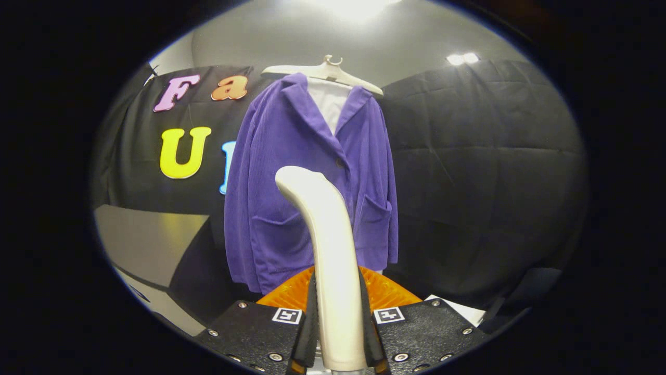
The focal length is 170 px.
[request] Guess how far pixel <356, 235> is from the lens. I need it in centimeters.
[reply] Approximately 37.5 cm.
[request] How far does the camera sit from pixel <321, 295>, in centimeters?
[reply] 9.0 cm.
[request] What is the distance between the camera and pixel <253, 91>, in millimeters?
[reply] 746 mm or so.
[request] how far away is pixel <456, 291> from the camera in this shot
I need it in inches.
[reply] Somewhere near 21.2 in.
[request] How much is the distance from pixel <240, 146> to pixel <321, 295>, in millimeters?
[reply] ~344 mm
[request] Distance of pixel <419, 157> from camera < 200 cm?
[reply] Yes
